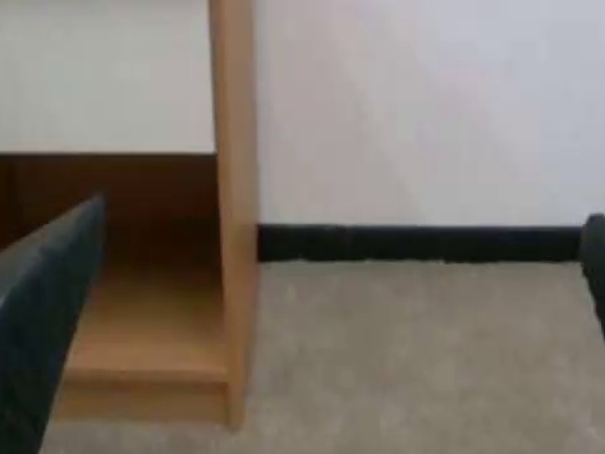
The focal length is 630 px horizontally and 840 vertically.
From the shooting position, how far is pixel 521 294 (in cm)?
98.8

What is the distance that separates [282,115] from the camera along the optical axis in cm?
98.2

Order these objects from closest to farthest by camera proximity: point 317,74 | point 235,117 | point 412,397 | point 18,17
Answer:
point 18,17 < point 235,117 < point 412,397 < point 317,74

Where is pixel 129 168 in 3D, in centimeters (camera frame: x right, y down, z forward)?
(-27.0, -6.9, 97.5)

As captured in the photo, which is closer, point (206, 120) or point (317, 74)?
point (206, 120)

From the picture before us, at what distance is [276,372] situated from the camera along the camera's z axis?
2.786 ft

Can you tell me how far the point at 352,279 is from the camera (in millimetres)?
1016

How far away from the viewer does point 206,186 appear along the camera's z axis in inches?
38.90

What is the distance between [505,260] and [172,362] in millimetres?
585

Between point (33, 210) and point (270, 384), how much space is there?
0.462 m

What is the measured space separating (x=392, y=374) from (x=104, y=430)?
37.6 cm

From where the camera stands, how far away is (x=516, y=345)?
0.896 meters

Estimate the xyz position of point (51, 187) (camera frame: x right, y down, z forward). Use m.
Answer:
(-0.399, -0.047, 0.989)

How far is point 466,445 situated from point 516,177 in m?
0.389

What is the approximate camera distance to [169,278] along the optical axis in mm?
887

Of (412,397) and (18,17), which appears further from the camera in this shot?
(412,397)

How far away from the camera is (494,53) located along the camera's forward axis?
0.944m

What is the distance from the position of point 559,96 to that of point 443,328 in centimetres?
32.4

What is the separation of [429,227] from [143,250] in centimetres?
46.0

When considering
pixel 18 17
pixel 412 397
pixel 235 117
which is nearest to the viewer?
pixel 18 17

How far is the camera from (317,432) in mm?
766

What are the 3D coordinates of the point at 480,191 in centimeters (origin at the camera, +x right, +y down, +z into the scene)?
(28.7, -4.3, 101.7)

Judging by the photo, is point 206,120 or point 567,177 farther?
point 567,177
